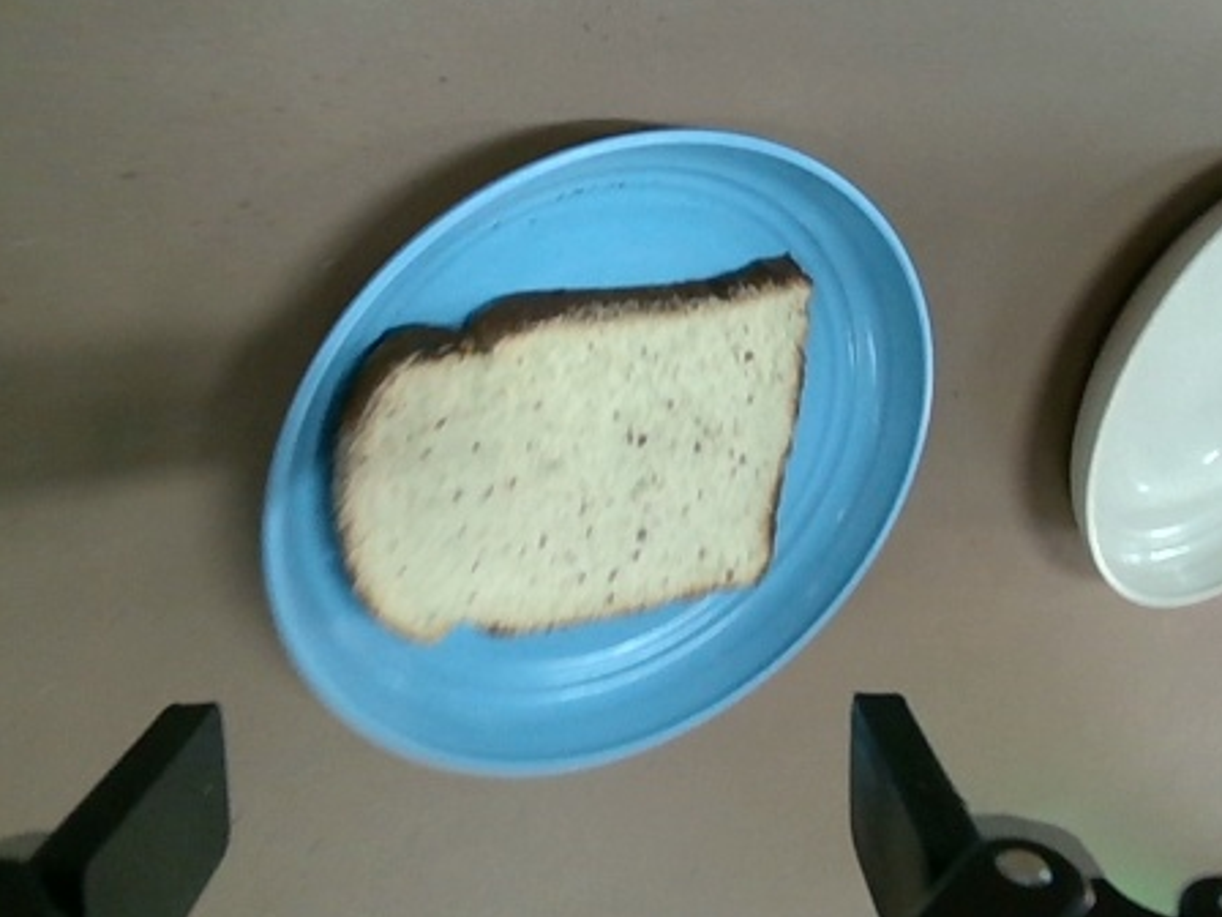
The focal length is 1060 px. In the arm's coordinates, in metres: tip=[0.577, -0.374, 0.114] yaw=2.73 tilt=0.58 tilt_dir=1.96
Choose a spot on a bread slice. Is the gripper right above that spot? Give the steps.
Bread slice: at (576, 457)
Spot straight below the gripper: (370, 397)
Offset right in the image ≈ 0.052 m
Offset up in the image ≈ -0.032 m
Image right, in the arm's axes = (cos(yaw), sin(yaw)) = (cos(2.73), sin(2.73)) = (-0.916, 0.400)
Image up, in the arm's axes = (-sin(yaw), cos(yaw)) = (-0.400, -0.916)
Move = offset right × image right + offset up × image up = 0.052 × (-0.916, 0.400) + (-0.032) × (-0.400, -0.916) = (-0.035, 0.050) m
Target = tip + move = (0.577, -0.374) + (-0.035, 0.050) = (0.542, -0.324) m
Distance to move = √((-0.035)² + 0.050²) = 0.061 m
Lined up (within 0.02 m)? 0.061 ≥ 0.02, so no
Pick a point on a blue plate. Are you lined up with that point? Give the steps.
Blue plate: at (860, 339)
Spot straight below the gripper: (370, 397)
Offset right in the image ≈ 0.149 m
Offset up in the image ≈ -0.023 m (measured parallel to the ground, though from here the point appears above the landing spot)
Image right, in the arm's axes = (cos(yaw), sin(yaw)) = (cos(2.73), sin(2.73)) = (-0.916, 0.400)
Image up, in the arm's axes = (-sin(yaw), cos(yaw)) = (-0.400, -0.916)
Move = offset right × image right + offset up × image up = 0.149 × (-0.916, 0.400) + (-0.023) × (-0.400, -0.916) = (-0.127, 0.081) m
Target = tip + move = (0.577, -0.374) + (-0.127, 0.081) = (0.450, -0.293) m
Distance to move = √((-0.127)² + 0.081²) = 0.151 m
Lined up (within 0.02 m)? 0.151 ≥ 0.02, so no
